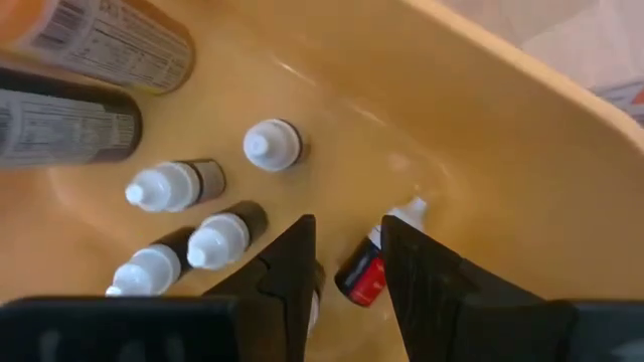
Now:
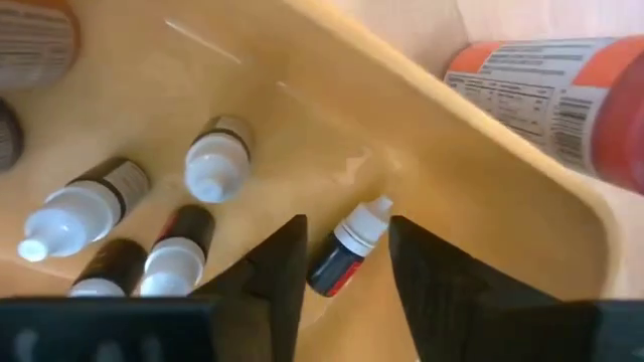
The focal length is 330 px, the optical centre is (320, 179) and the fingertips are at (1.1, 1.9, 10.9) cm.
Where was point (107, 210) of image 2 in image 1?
[190, 187]
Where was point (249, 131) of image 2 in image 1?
[307, 140]
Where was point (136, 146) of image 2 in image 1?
[221, 148]
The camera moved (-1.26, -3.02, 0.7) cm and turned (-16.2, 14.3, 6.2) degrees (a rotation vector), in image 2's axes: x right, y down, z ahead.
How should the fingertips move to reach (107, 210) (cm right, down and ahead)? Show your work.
Same point in image 1: (190, 187)
Lens distortion: small
Corrected for the turn = (190, 187) rotated by (16.2, -14.3, -6.2) degrees = (72, 107)
Disparity in y = 107 - 210 = -103 px
Pixels from centre = 107 - 179 = -72 px
Depth = (focal length * move down - pixels from centre * move ahead) / disparity = (330 * (-3.02) - (-72) * 0.7) / (-103) = (-996.6 - (-50.4)) / (-103) = -946.2 / (-103) = 9.2 cm
Right of the camera = (x - centre x) * depth / focal length = (107 - 320) * 9.2 / 330 = -5.9 cm
Down from the camera = (y - centre y) * depth / focal length = (210 - 179) * 9.2 / 330 = 0.9 cm
Offset = (right, down, depth) - fingertips = (-5.9, 0.9, 9.2) - (1.1, 1.9, 10.9) = (-7.0, -1.0, -1.7) cm
Between the fingers? no
